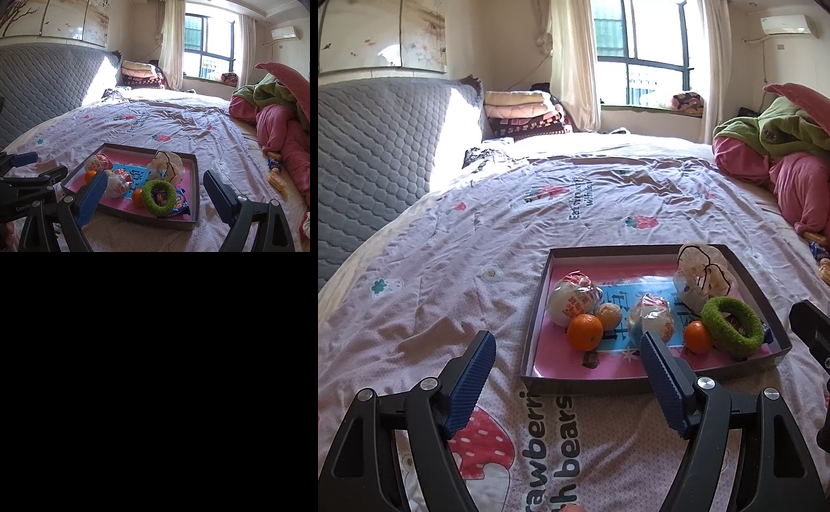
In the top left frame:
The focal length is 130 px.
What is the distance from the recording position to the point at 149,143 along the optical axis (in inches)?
19.05

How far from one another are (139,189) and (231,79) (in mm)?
3069

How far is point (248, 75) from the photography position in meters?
2.173

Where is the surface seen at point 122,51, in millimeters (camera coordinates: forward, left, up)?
(2174, 621, 1443)

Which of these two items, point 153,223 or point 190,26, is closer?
point 153,223

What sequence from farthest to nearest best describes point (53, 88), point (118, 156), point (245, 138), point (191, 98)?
point (191, 98) > point (53, 88) > point (245, 138) > point (118, 156)

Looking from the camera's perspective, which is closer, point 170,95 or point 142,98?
point 142,98

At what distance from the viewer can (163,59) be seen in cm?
244.6

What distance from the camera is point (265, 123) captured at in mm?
472

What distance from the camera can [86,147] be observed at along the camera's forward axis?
1.399ft

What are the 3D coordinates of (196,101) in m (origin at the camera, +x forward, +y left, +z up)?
(1.135, -0.372, 0.222)

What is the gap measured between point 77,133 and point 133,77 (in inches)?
62.52

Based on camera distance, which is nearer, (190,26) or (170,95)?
(170,95)

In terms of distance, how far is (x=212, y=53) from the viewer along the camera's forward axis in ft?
9.542

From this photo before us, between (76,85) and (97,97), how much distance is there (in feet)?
1.086

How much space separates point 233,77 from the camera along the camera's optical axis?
2.437m

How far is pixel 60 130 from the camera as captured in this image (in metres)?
0.523

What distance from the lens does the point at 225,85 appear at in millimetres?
2552

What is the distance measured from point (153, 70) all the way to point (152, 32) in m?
1.284

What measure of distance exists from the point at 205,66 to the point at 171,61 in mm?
1312

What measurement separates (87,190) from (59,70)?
1034mm

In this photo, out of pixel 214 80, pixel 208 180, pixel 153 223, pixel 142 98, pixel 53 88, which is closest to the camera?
pixel 208 180

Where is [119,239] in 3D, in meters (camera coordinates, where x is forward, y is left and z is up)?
(0.157, 0.064, -0.195)
